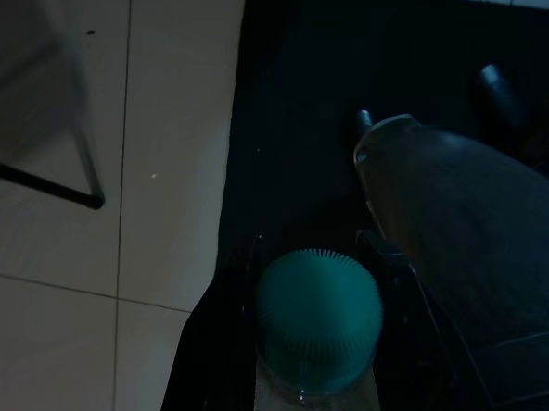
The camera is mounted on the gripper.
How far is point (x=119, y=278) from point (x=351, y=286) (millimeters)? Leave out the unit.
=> 745
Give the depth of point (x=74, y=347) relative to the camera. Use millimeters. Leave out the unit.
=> 806
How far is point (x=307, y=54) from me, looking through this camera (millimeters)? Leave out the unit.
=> 583
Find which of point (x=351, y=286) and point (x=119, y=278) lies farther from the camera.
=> point (x=119, y=278)
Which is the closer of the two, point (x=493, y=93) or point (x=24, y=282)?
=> point (x=493, y=93)
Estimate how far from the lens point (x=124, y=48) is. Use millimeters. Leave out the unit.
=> 613
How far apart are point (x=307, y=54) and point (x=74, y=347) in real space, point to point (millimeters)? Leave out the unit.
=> 765
